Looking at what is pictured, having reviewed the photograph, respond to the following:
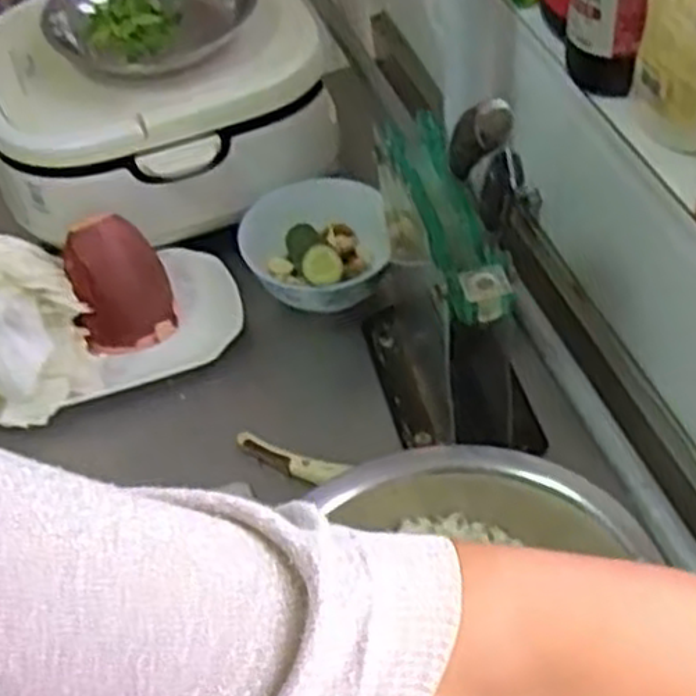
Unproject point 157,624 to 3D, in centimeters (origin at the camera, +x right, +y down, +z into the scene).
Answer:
(-4.7, 6.9, 23.6)

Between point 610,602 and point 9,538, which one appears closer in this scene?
point 9,538

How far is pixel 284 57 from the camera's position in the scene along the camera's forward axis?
1.118m

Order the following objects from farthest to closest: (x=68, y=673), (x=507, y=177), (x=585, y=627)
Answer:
(x=507, y=177) > (x=585, y=627) > (x=68, y=673)

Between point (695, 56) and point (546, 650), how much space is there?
1.778ft

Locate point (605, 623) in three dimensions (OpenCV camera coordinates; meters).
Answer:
(0.076, 0.082, 0.270)

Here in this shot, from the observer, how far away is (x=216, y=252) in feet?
3.597

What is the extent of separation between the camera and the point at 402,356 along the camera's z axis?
0.936 m

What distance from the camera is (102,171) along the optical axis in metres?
1.048

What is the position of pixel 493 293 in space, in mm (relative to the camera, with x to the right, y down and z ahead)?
(101, -35, 660)

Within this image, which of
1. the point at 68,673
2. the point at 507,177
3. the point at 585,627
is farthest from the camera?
the point at 507,177

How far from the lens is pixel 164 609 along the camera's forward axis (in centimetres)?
23.8

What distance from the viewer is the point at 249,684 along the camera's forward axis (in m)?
0.242

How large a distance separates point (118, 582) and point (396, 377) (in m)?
0.706

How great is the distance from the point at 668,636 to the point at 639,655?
1.1cm

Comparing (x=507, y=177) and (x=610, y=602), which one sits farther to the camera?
(x=507, y=177)

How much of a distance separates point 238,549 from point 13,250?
0.776 m

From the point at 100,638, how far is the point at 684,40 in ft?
2.025

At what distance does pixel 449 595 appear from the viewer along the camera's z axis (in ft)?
0.875

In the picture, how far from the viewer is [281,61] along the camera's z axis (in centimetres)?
111.3

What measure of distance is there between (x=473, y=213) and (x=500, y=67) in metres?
0.300

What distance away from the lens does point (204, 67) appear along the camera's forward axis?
1.074 m

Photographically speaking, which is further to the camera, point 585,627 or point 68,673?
point 585,627
